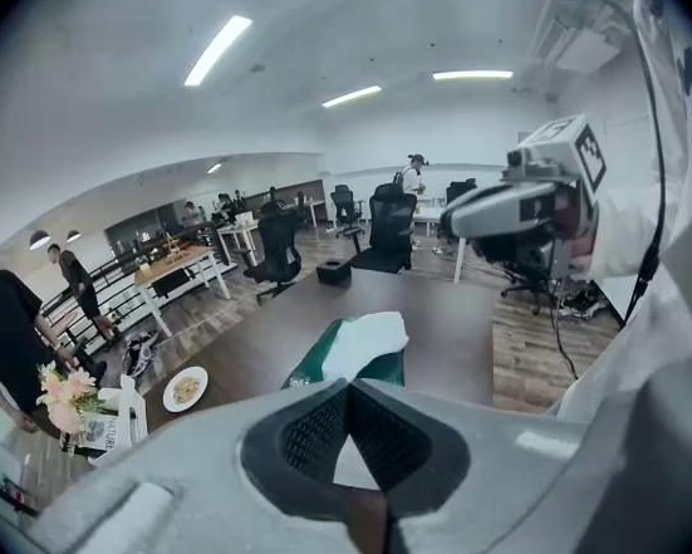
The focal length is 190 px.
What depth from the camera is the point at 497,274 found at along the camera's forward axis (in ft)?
6.803

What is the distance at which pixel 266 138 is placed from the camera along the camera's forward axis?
339.2 cm

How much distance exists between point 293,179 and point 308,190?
65.7cm

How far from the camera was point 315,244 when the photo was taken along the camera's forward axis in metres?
4.044

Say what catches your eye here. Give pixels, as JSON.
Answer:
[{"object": "box", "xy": [317, 361]}, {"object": "tissue", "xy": [374, 337]}]

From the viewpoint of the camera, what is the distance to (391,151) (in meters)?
3.991

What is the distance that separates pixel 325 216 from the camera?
603.3 cm

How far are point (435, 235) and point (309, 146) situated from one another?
3.855 metres

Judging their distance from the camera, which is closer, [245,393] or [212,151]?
[245,393]

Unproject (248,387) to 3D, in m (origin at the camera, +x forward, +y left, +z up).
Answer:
(0.407, 0.252, -0.280)

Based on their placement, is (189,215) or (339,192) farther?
(189,215)

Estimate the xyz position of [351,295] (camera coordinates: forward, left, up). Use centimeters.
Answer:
(71.5, -1.9, -7.2)

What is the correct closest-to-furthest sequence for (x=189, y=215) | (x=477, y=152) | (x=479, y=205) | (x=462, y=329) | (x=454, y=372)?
1. (x=479, y=205)
2. (x=454, y=372)
3. (x=462, y=329)
4. (x=477, y=152)
5. (x=189, y=215)

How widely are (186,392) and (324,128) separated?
5960mm

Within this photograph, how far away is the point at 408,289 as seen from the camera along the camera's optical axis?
2.287 ft

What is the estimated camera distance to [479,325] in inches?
18.44

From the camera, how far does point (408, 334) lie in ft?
1.639

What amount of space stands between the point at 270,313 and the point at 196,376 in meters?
0.333
